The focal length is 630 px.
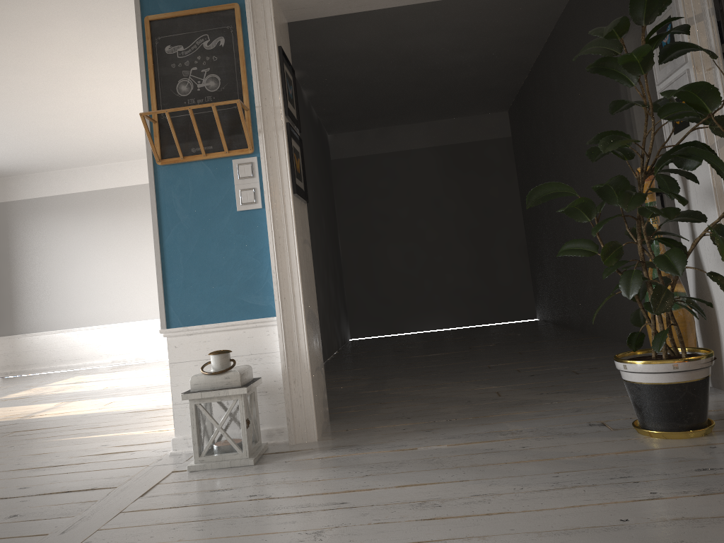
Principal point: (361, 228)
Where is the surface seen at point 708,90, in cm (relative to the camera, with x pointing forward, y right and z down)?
(222, 123, -49)

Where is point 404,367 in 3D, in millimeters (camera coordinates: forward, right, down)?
(5202, 356, 1152)

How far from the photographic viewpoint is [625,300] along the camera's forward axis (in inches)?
196

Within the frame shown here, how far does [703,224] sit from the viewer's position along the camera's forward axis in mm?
3003

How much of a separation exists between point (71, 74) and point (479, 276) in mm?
5734

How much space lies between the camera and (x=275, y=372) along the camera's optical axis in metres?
2.99

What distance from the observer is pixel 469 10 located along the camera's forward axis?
18.0 feet

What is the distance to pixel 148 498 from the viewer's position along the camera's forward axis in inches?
91.3

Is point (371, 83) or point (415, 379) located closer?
point (415, 379)

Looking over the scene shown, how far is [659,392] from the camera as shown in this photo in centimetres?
232

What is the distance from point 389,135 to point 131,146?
3625 mm

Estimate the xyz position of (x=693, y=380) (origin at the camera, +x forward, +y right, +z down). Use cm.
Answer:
(230, 122, 56)

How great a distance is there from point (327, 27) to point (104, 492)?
4.20m

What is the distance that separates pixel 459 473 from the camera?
2.19 meters

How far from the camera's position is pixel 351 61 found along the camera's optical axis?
6.38 m

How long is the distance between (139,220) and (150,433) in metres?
6.26

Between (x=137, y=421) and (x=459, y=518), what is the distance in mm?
2860

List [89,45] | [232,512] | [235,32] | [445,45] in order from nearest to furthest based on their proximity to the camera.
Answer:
[232,512], [235,32], [89,45], [445,45]

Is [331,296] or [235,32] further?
[331,296]

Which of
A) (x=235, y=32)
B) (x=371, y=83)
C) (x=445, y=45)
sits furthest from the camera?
(x=371, y=83)

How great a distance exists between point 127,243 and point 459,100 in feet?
17.3

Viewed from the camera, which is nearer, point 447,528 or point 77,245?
point 447,528

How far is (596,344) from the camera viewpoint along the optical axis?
207 inches
